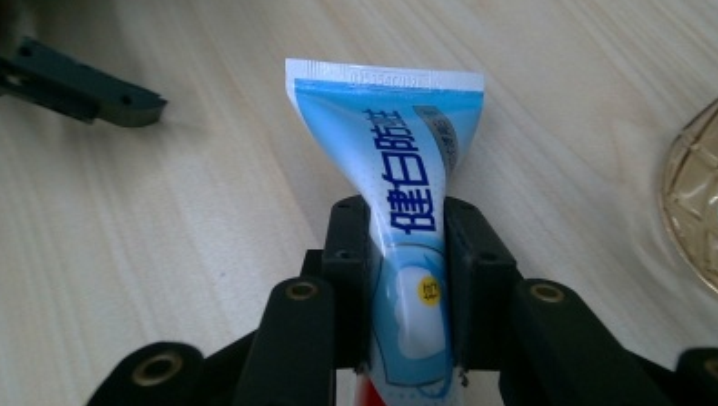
Is the camera more than 0.06 m away from the surface at [508, 199]?
1: Yes 2: No
=> 1
Is the camera more than 0.3 m away from the surface at [213, 208]?
1: Yes 2: No
=> 2
Is the camera more than 0.05 m away from the surface at [228, 365]?
1: Yes 2: No
=> 1
Is the camera more than 0.2 m away from the surface at [400, 252]?
1: Yes 2: No
=> 2
Is the camera more than 0.025 m away from the surface at [578, 395]?
1: Yes 2: No
=> 1
Is the camera more than 0.3 m away from the surface at [620, 168]?
1: Yes 2: No
=> 2
So how far away from us is the surface at [558, 19] in this picture?
1: 0.286 m 2: 0.103 m 3: 0.203 m 4: 0.144 m
=> 4
The surface at [508, 199] to the surface at [228, 365], how far?
1: 0.099 m 2: 0.028 m 3: 0.053 m
=> 1
